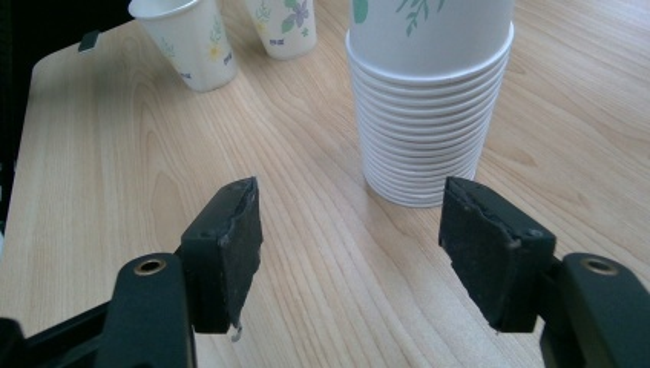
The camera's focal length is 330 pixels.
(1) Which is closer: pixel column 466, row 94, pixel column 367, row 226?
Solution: Pixel column 466, row 94
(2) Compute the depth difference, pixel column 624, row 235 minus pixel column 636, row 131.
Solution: About -1.4 inches
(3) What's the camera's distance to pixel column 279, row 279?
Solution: About 7.6 inches
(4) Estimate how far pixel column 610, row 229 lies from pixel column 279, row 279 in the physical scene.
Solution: About 7.1 inches
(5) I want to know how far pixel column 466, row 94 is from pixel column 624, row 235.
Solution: About 4.8 inches
